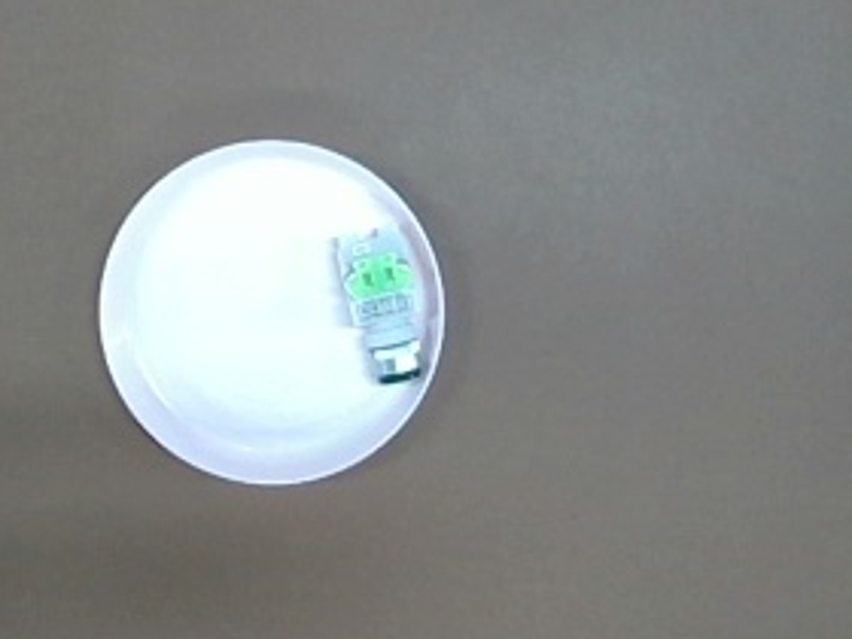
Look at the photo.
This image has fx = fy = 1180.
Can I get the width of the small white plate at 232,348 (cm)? 18.3 cm
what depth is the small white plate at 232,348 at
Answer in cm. 64.3 cm
